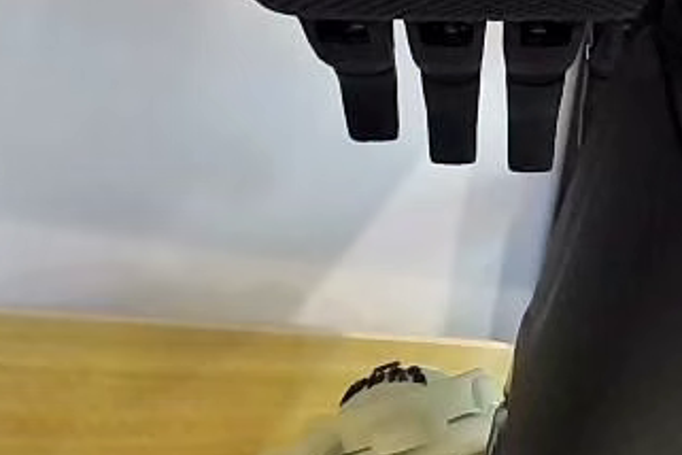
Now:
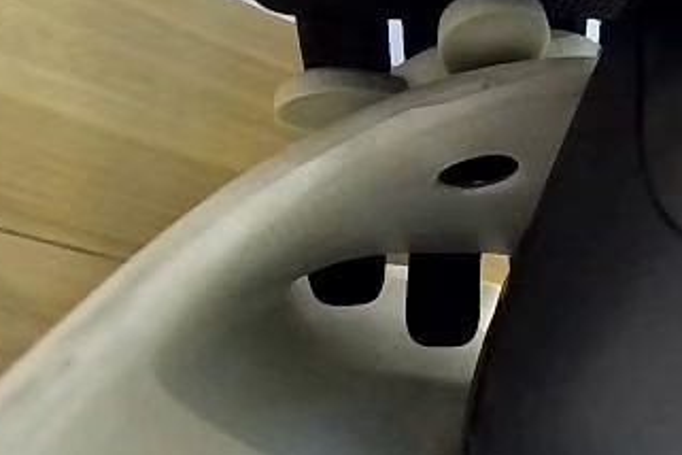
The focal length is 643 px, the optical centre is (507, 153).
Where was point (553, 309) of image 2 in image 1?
on the gripper
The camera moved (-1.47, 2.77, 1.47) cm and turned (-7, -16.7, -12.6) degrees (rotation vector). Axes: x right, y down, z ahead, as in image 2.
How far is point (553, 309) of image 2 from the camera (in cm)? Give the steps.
In image 1: it moves with the camera, so can't triangulate
Depth by eye: about 7.4 cm
